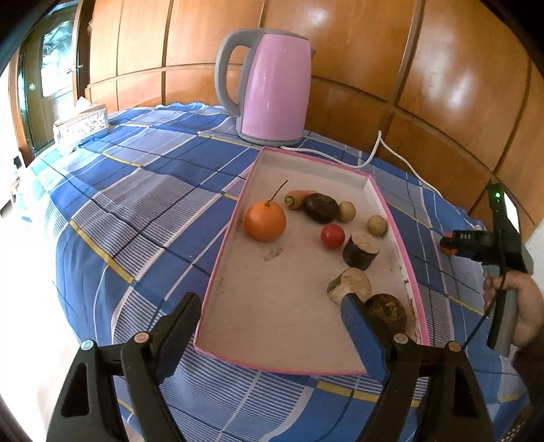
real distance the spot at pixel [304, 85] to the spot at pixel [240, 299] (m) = 0.37
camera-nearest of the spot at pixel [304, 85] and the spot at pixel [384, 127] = spot at pixel [304, 85]
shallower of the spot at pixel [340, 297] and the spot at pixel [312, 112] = spot at pixel [340, 297]
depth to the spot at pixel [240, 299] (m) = 0.16
